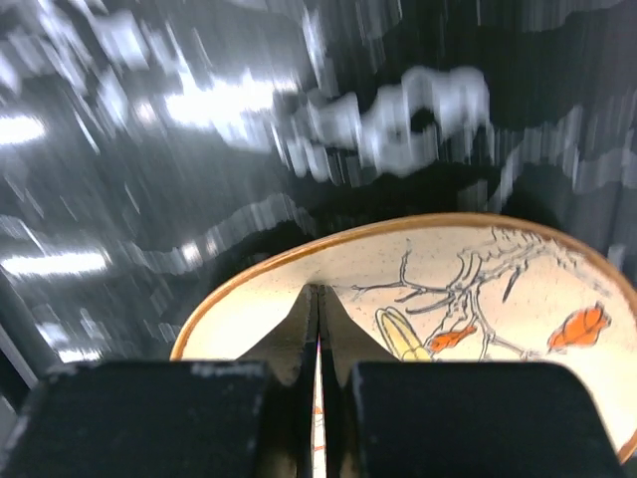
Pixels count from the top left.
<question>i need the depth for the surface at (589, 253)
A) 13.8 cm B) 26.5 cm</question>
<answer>A</answer>
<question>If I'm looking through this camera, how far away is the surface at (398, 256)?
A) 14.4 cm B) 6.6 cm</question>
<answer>A</answer>
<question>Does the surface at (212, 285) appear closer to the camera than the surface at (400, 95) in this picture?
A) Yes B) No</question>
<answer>B</answer>
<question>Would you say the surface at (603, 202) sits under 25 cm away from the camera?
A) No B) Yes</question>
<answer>B</answer>
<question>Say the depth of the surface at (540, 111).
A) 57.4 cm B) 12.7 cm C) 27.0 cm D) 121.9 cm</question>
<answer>B</answer>
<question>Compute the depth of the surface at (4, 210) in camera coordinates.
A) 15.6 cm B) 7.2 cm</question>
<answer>A</answer>
